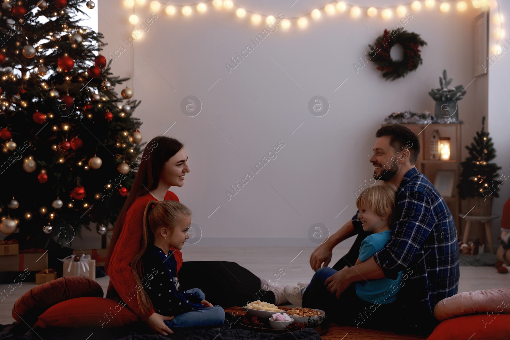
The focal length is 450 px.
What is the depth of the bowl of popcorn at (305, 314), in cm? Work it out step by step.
Endpoints: (285, 312), (325, 313)
Real size ≈ 18.5 cm
Size in the image = √((325 - 285)² + (313 - 312)²) = 40 px
Depth = focal length × real size / size in the image = 450 × 18.5 / 40 = 208.1 cm
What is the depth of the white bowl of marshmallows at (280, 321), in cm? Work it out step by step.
Endpoints: (269, 322), (294, 320)
Real size ≈ 11.5 cm
Size in the image = √((294 - 269)² + (322 - 320)²) = 25 px
Depth = focal length × real size / size in the image = 450 × 11.5 / 25 = 207.0 cm
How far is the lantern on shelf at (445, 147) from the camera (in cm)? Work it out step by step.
Endpoints: (444, 137), (444, 160)
Real size ≈ 22.5 cm
Size in the image = 160 - 137 = 23 px
Depth = focal length × real size / size in the image = 450 × 22.5 / 23 = 440.2 cm
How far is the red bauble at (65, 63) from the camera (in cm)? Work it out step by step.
Endpoints: (66, 54), (66, 71)
Real size ≈ 12.3 cm
Size in the image = 71 - 54 = 17 px
Depth = focal length × real size / size in the image = 450 × 12.3 / 17 = 325.6 cm
